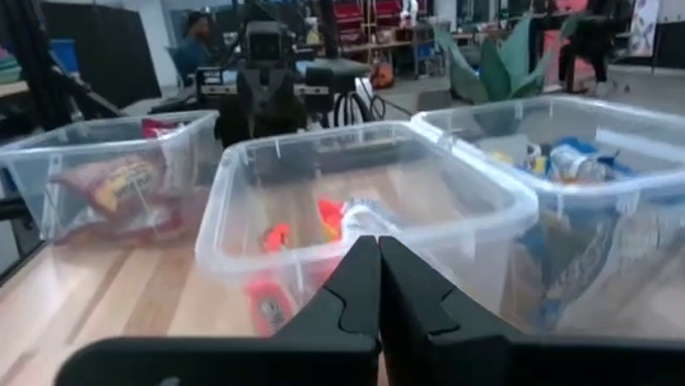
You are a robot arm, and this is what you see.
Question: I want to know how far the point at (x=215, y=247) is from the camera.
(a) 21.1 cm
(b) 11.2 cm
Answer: a

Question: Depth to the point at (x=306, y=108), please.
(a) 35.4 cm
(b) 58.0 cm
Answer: b

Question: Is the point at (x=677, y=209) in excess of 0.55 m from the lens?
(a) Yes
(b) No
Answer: b

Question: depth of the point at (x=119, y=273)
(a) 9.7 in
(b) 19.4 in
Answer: b

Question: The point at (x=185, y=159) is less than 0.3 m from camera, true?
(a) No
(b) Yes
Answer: a

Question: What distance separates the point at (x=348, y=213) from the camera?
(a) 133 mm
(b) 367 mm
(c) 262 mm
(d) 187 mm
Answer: c

